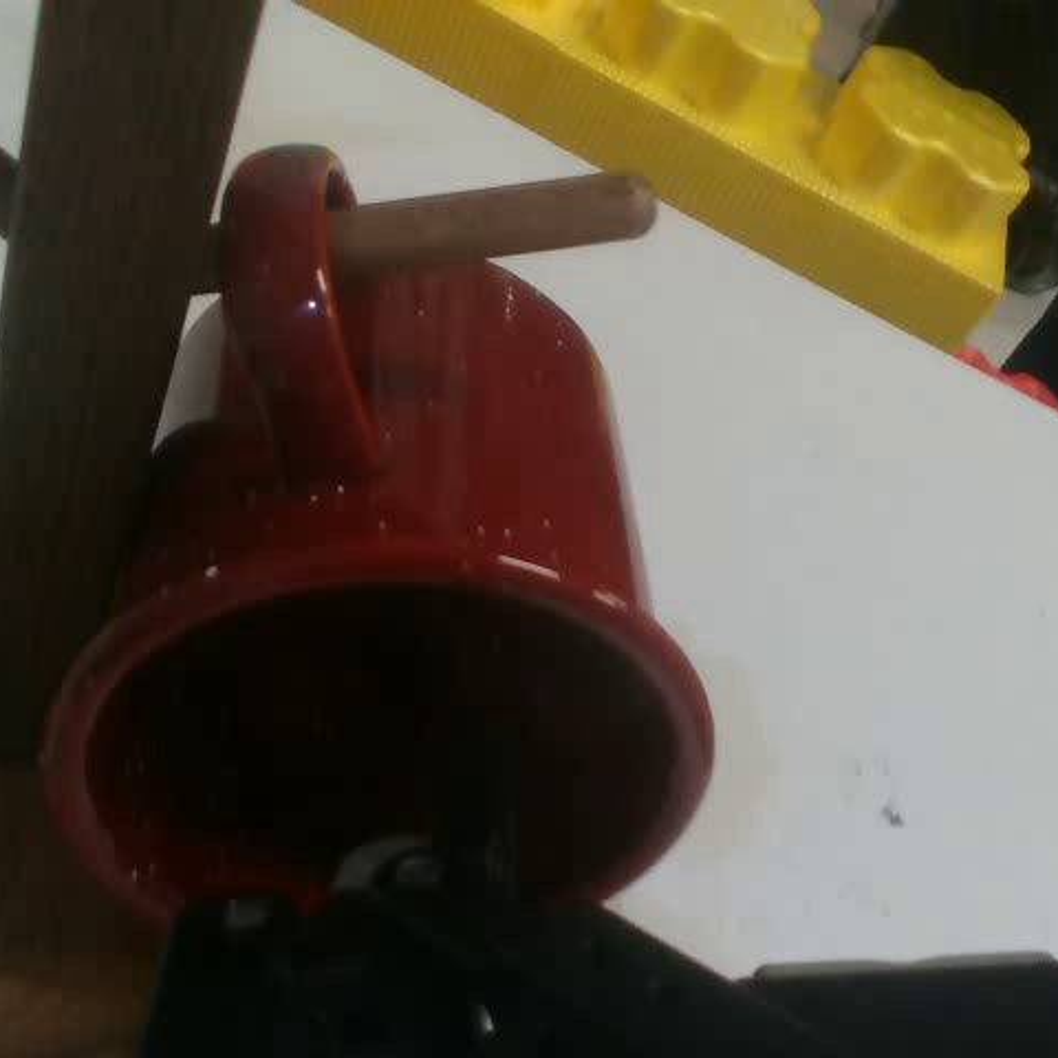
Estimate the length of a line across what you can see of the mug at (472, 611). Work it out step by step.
True size ≈ 8.8 cm
Edges: (146, 502), (702, 689)
Apparent size = √((702 − 146)² + (689 − 502)²) = 587 px
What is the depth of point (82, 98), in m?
0.153
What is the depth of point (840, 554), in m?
0.417
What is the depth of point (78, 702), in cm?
18.7
